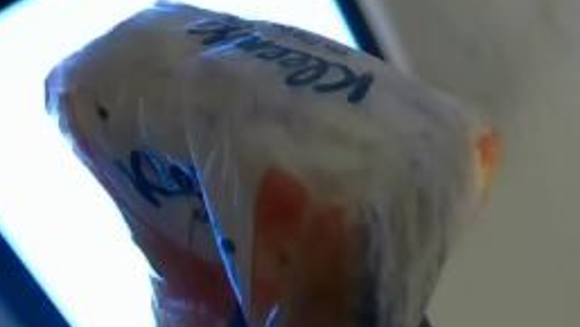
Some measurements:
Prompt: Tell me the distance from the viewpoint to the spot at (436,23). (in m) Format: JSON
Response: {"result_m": 0.195}

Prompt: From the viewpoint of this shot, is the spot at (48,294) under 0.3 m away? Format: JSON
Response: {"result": true}

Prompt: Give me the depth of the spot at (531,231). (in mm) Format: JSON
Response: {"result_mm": 218}

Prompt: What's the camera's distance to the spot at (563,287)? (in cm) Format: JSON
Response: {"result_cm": 22.5}

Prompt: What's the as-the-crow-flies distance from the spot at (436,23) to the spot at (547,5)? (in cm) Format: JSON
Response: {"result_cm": 3.1}

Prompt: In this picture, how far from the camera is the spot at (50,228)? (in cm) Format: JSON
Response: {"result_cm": 11.7}

